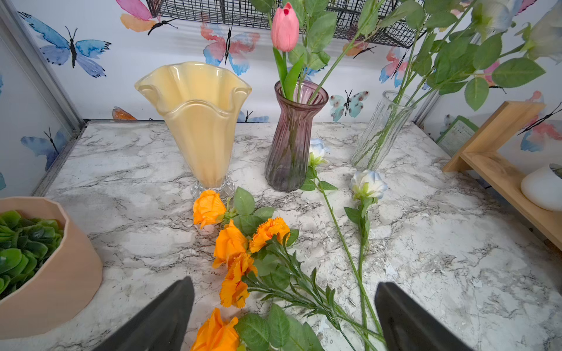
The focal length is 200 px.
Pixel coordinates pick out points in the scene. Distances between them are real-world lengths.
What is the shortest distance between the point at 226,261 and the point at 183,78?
0.288 metres

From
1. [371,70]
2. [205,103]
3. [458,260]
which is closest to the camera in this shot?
[205,103]

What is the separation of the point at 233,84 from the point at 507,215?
766 mm

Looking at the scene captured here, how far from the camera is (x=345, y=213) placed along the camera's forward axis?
0.459m

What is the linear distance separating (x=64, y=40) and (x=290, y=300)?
0.679 metres

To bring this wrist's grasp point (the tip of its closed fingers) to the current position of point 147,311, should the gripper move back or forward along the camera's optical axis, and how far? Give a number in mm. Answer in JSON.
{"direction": "back", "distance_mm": 22}

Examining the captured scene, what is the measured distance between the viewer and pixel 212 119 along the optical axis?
0.878 feet

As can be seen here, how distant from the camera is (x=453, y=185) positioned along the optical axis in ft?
1.920

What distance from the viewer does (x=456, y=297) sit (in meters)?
0.374

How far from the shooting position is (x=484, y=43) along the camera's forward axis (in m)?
0.327

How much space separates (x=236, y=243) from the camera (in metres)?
0.324

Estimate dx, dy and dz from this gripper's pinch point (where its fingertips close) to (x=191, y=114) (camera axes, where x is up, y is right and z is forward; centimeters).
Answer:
(12.8, -11.9, 15.8)

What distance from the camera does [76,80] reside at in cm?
48.1

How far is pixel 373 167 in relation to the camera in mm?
547

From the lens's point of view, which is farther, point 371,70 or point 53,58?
point 371,70

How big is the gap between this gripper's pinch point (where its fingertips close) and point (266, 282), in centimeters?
25.7

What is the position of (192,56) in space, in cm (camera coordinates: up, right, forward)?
(29.3, -23.3, 50.5)

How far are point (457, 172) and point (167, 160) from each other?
853 mm

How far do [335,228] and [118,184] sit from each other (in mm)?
472

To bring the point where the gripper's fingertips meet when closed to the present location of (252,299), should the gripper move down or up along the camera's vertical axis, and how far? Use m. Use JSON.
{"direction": "down", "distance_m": 0.134}

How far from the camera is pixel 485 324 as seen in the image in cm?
35.0

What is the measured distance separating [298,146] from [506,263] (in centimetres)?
52.6

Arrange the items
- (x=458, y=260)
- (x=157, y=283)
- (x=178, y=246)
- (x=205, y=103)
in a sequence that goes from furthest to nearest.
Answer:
(x=458, y=260)
(x=178, y=246)
(x=157, y=283)
(x=205, y=103)

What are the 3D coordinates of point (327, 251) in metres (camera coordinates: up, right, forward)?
(-0.136, 0.088, 0.394)

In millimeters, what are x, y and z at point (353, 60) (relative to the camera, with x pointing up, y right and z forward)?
(344, 216, 613)

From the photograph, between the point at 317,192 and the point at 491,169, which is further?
the point at 491,169

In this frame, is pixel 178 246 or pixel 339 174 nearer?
pixel 178 246
